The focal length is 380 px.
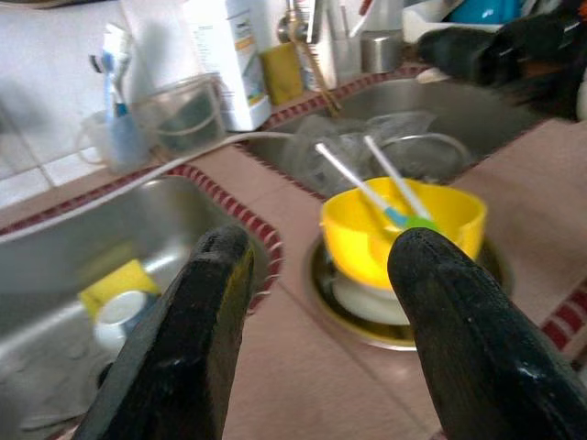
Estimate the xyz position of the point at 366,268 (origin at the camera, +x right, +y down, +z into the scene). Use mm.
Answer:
(45, 32, 234)

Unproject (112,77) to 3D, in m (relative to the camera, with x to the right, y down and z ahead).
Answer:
(-0.232, -0.179, 0.466)

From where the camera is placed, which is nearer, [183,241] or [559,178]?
[559,178]

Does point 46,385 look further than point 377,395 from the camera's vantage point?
Yes

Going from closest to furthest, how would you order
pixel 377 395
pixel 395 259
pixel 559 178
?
pixel 395 259
pixel 377 395
pixel 559 178

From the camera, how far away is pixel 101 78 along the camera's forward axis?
0.532m

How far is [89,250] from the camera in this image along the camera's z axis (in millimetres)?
526

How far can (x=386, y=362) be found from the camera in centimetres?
24.6

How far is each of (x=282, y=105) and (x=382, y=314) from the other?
50.7 centimetres

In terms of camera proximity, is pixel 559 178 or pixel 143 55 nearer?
pixel 559 178

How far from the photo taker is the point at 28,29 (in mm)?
465

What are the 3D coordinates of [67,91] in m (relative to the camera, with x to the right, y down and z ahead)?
(-0.319, -0.178, 0.514)

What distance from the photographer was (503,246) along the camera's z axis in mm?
310

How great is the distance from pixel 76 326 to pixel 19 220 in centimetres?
16.7

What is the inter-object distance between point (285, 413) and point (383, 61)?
0.690 meters

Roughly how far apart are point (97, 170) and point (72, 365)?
0.924 ft

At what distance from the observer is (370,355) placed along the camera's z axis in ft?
0.826

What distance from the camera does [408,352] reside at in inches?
9.80

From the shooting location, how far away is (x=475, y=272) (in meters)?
0.075

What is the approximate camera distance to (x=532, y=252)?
11.78 inches

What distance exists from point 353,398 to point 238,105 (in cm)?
46.5

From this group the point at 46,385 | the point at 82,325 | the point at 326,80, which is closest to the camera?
the point at 46,385

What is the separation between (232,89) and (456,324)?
1.806ft
